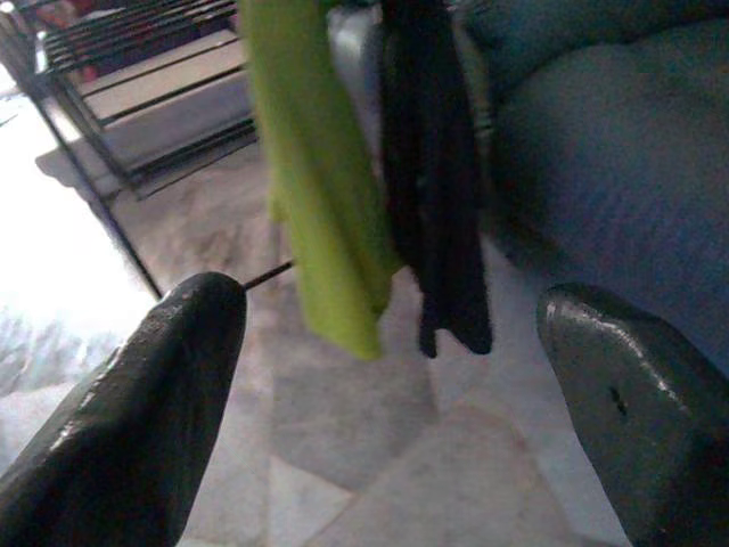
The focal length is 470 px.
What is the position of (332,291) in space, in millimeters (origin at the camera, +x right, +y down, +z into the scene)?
(-40, 21, 511)

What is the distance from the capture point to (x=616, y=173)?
553 millimetres

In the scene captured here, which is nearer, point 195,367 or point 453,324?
point 195,367

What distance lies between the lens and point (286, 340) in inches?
40.35

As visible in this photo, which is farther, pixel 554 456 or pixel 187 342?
pixel 554 456

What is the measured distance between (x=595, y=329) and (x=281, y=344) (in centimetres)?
97.9

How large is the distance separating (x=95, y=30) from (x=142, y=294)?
0.611 meters

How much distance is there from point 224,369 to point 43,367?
1.245 m

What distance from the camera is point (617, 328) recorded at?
0.071m

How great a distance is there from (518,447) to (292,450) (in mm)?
398

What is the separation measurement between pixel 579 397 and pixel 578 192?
578 mm

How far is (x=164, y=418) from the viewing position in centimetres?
6.1

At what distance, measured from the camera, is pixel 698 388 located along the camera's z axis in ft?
0.191

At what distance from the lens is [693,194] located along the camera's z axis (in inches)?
19.33

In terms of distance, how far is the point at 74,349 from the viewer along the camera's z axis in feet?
3.592

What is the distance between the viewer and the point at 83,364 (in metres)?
1.056

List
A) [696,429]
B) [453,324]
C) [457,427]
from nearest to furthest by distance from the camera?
[696,429]
[453,324]
[457,427]

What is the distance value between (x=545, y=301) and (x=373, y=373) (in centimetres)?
84.3

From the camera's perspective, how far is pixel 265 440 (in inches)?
33.90

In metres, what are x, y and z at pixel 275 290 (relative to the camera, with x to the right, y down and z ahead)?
(-0.233, 0.045, 1.150)

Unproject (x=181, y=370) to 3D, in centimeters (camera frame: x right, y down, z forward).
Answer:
(-2.7, 1.4, 6.5)

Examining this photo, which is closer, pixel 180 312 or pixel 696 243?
pixel 180 312

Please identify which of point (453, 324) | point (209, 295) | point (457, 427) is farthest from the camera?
point (457, 427)
